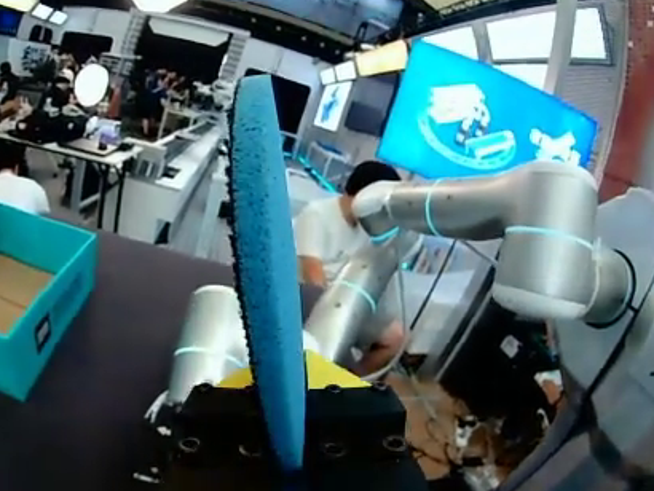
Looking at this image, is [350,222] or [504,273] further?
[350,222]

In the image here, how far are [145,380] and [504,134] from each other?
5.425ft

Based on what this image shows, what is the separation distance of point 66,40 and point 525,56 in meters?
7.323

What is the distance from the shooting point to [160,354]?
568 millimetres

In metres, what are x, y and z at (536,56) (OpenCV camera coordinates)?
(1.998, -1.672, 2.309)

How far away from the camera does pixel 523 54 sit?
245.7 cm

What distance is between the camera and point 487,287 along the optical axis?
174.1 centimetres

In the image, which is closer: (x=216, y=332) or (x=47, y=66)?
(x=216, y=332)

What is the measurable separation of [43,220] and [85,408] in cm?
42.8

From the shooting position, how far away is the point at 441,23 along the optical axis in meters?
4.650

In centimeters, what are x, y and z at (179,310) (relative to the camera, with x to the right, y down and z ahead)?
(-33.7, 15.4, 71.9)

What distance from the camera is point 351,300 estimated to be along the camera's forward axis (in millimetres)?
579

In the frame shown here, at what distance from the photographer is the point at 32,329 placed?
344 millimetres

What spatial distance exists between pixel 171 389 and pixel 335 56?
675.3 centimetres

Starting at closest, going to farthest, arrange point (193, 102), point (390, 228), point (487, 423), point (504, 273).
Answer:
point (504, 273) < point (390, 228) < point (487, 423) < point (193, 102)

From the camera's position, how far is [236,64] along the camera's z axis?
5651 millimetres

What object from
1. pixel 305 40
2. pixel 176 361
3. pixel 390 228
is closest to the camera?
pixel 176 361

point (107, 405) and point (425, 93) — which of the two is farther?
point (425, 93)

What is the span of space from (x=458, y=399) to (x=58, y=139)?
10.049 ft

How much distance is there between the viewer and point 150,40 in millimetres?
4700

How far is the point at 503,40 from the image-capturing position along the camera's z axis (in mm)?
2721

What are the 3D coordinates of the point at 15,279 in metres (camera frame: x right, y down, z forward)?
(-0.675, 0.092, 0.500)

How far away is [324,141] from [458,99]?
16.321 feet
